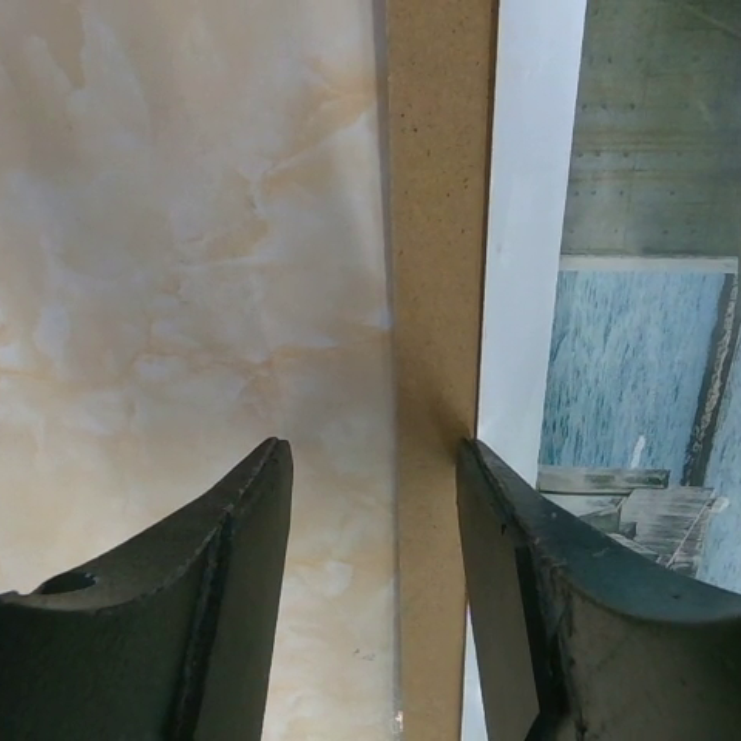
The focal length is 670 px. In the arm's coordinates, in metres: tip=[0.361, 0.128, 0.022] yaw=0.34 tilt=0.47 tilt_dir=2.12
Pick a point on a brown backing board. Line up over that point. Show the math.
Brown backing board: pixel (437, 31)
Going straight down, the gripper lands at: (376, 443)
Offset right in the image: about 0.011 m
Offset up in the image: about 0.085 m
Image right, in the arm's axes = (cos(yaw), sin(yaw)) = (cos(0.34), sin(0.34)) = (0.943, 0.333)
Image up, in the arm's axes = (-sin(yaw), cos(yaw)) = (-0.333, 0.943)
Move = offset right * image right + offset up * image up = 0.011 * (0.943, 0.333) + 0.085 * (-0.333, 0.943) = (-0.018, 0.084) m
New position = tip + move = (0.361, 0.128) + (-0.018, 0.084) = (0.343, 0.212) m
Length of the move = sqrt((-0.018)^2 + 0.084^2) = 0.086 m
Lined up before moving (within 0.02 m)? 0.086 >= 0.02, so no
